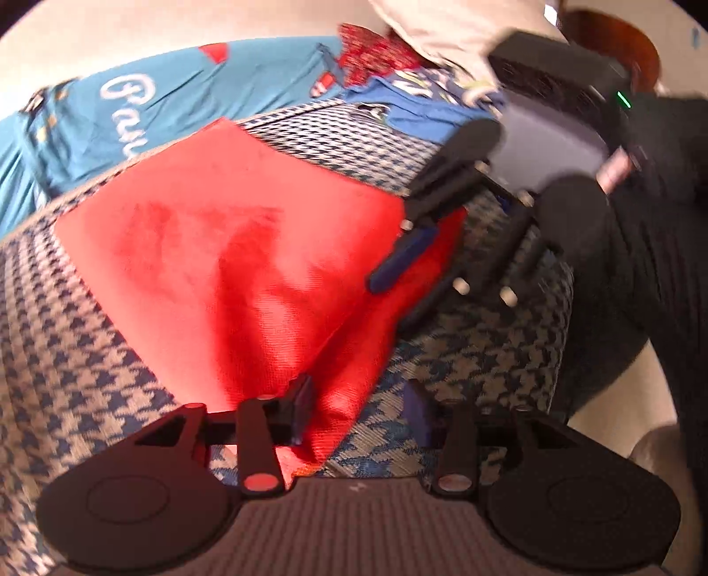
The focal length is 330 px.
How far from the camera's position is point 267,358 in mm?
169

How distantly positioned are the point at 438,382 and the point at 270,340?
0.311 ft

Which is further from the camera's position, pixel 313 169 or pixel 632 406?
pixel 632 406

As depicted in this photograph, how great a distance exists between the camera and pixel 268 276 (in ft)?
0.691

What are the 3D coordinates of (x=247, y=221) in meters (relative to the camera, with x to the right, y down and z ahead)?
(-0.089, -0.071, 0.251)

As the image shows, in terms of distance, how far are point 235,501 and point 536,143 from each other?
0.208 m

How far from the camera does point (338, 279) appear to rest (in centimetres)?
22.0

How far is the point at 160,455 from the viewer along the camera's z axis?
0.193ft

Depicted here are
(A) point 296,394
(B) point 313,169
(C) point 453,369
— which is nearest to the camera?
(A) point 296,394

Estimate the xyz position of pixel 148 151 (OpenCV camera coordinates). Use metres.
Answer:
(-0.295, -0.222, 0.359)

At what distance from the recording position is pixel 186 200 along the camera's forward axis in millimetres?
256

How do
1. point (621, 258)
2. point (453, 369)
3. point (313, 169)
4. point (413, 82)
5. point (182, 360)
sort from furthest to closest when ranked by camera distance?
point (413, 82) > point (313, 169) > point (621, 258) > point (453, 369) > point (182, 360)

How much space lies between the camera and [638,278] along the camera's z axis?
0.699 ft

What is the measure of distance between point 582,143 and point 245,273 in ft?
0.715

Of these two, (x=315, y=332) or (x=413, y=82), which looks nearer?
(x=315, y=332)

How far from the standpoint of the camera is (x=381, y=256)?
240 millimetres

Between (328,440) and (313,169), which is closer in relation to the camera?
(328,440)

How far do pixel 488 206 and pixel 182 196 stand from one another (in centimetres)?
30.8

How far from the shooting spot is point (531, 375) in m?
0.194

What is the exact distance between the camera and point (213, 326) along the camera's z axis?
163 millimetres

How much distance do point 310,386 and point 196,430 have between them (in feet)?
0.239

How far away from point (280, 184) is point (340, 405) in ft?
0.729

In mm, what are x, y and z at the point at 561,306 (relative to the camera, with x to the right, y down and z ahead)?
(182, -2, 254)
